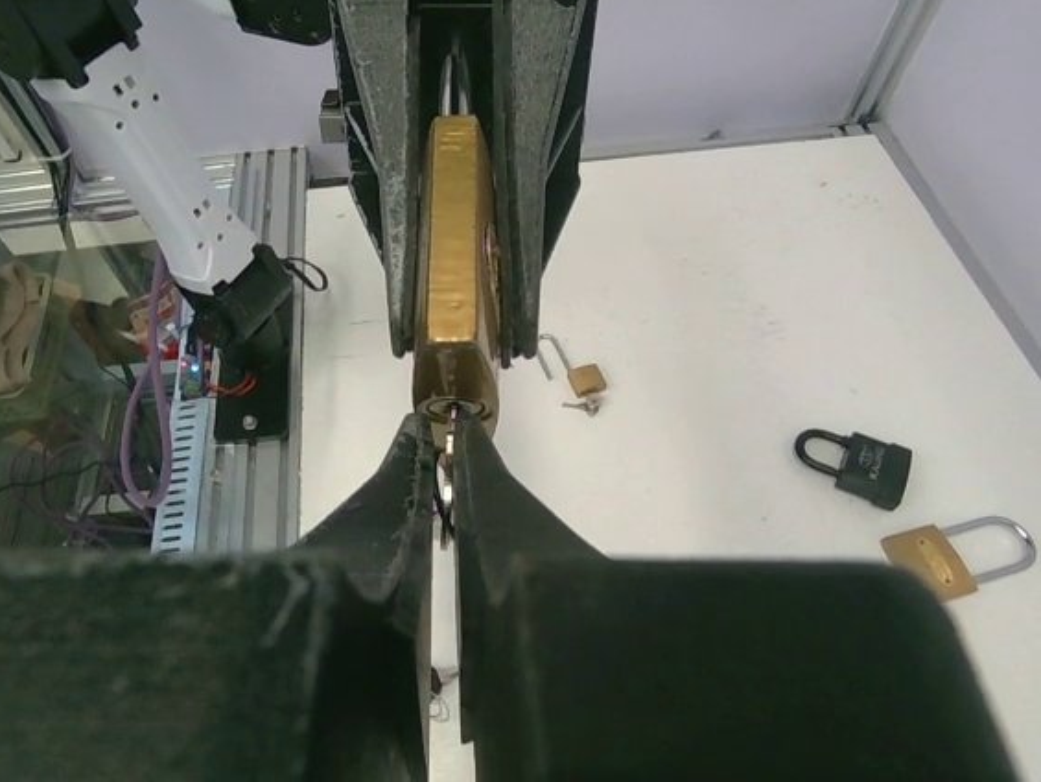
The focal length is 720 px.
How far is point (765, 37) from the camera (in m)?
0.84
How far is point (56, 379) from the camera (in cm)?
102.4
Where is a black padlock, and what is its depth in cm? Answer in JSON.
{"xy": [859, 463], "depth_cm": 60.7}
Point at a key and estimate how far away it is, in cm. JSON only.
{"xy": [446, 443], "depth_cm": 12.5}
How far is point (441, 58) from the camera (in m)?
0.17
